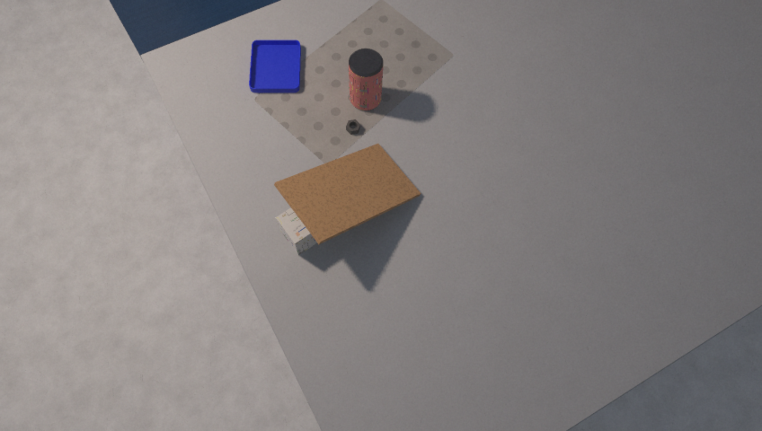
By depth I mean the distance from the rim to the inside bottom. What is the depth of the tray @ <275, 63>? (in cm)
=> 1.4
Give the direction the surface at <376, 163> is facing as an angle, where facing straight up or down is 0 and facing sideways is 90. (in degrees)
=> 23
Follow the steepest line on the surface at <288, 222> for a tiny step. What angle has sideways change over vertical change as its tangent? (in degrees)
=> 90
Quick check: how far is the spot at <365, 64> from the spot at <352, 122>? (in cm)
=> 12.8
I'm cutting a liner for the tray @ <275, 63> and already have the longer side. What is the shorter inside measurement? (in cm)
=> 10.0
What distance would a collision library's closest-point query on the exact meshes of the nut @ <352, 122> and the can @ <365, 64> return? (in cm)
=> 3.0
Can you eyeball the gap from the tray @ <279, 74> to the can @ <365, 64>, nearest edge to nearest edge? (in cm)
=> 10.6
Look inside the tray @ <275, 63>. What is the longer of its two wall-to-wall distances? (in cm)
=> 12.1
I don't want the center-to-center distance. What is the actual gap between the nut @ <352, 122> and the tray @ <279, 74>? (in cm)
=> 13.1
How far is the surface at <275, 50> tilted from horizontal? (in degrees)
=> 0
